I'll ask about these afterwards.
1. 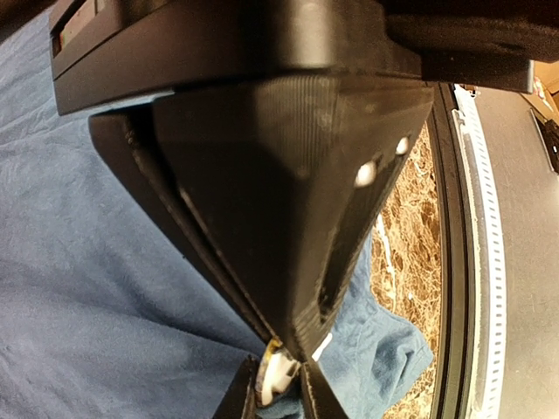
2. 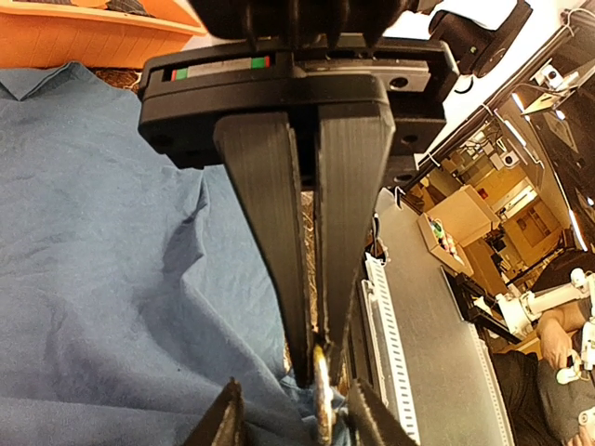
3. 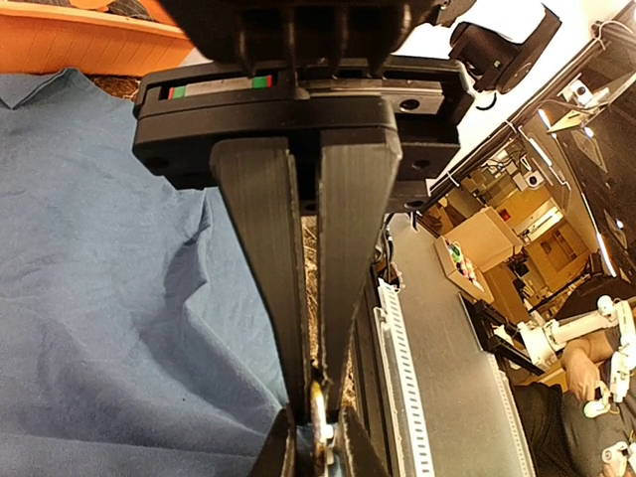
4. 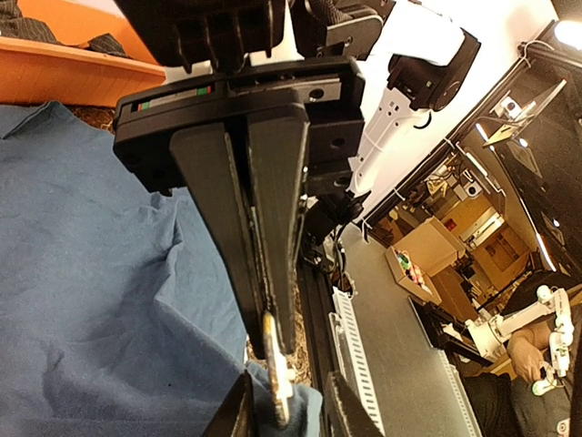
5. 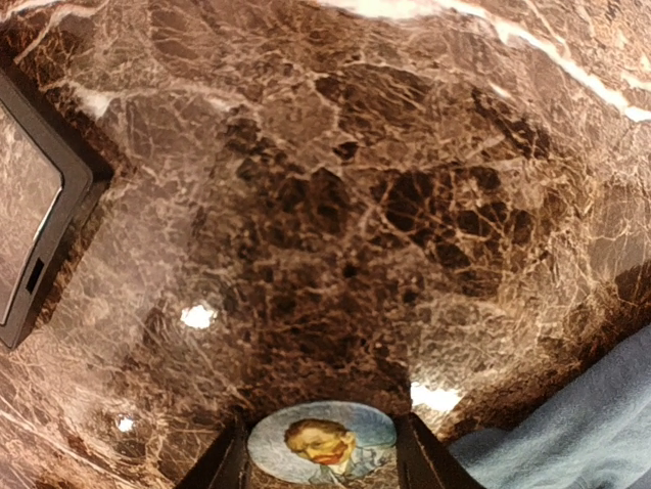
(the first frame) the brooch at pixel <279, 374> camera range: 75 millimeters
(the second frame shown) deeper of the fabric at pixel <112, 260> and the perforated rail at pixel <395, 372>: the perforated rail
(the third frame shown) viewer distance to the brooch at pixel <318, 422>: 79 millimeters
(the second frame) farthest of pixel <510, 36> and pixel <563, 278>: pixel <563, 278>
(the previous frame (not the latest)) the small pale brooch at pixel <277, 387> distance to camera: 79 millimeters
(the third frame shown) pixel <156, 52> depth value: 403 millimeters
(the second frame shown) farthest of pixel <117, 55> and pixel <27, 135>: pixel <117, 55>
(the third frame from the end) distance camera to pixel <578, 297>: 2219 millimeters
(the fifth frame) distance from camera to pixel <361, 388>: 89 millimeters
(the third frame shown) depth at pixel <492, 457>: 429 millimeters
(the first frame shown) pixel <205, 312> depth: 145 millimeters
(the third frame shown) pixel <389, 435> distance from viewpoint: 333 millimeters
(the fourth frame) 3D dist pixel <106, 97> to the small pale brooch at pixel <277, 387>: 503 millimeters
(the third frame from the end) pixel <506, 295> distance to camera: 2011 millimeters
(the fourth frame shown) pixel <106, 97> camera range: 419 millimeters
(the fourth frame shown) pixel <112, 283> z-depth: 260 millimeters
